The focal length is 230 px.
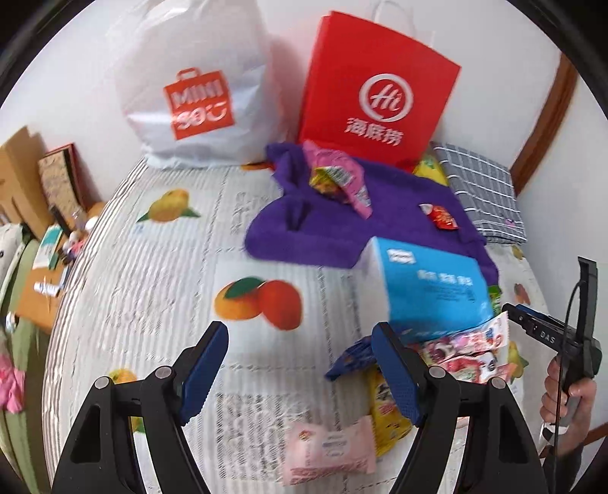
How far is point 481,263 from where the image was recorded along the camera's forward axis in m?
0.285

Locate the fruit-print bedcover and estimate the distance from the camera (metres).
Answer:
(160, 266), 0.214 metres

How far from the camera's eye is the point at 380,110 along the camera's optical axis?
289 millimetres

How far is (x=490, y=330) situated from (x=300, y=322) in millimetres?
199

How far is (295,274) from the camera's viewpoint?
0.241 metres

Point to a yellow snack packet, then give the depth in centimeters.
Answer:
[384, 414], 14.8 centimeters

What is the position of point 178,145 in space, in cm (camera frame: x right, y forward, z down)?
(-17.5, 27.1, -17.0)

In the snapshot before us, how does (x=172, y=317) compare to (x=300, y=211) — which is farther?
(x=300, y=211)

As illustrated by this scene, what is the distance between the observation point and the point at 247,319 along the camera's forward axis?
0.663ft

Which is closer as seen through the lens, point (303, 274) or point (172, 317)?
point (172, 317)

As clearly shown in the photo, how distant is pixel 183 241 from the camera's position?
238 mm

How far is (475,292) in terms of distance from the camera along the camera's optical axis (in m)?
0.196

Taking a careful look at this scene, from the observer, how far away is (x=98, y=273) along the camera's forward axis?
190 millimetres

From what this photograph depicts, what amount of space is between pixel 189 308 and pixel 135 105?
0.990 ft

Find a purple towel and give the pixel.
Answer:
(330,228)

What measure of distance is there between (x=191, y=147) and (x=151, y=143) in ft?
0.225

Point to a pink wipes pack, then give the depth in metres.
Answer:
(328, 450), 0.130 metres

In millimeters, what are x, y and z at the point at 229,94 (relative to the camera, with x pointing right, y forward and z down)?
(-90, 232, -218)

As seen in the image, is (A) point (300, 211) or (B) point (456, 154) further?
(B) point (456, 154)

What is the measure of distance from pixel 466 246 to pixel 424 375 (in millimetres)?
353

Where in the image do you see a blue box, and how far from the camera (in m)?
(433, 293), 0.184 m

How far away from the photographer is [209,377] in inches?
3.24
